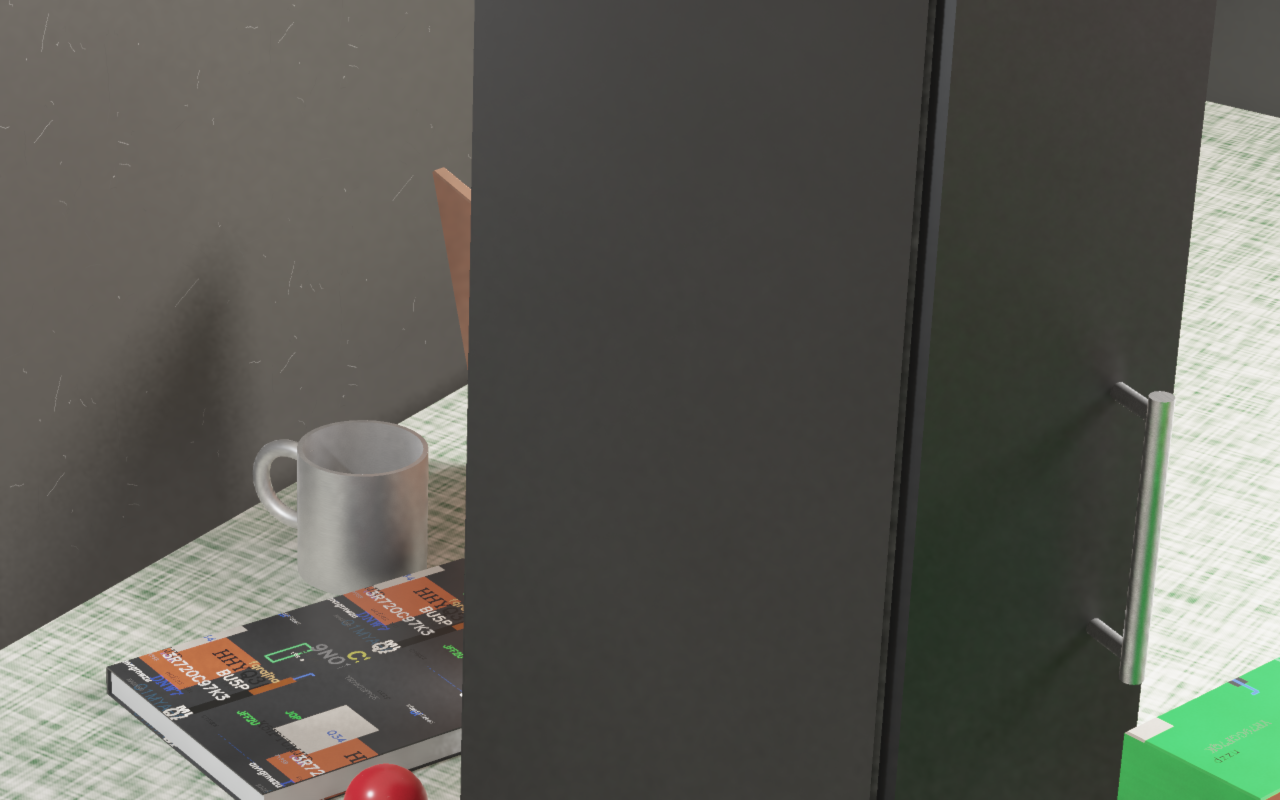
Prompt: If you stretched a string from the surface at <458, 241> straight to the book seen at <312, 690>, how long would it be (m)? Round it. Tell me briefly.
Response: Looks like 0.3 m.

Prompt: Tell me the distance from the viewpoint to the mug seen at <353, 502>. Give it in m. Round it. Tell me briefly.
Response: Close to 2.0 m.

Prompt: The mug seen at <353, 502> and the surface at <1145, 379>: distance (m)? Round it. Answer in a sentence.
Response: That's roughly 0.6 m.

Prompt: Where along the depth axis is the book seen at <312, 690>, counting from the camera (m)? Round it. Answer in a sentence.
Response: It's roughly 1.9 m from the lens.

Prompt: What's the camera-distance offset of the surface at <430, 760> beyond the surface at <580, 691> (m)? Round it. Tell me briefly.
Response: Around 0.3 m, I think.

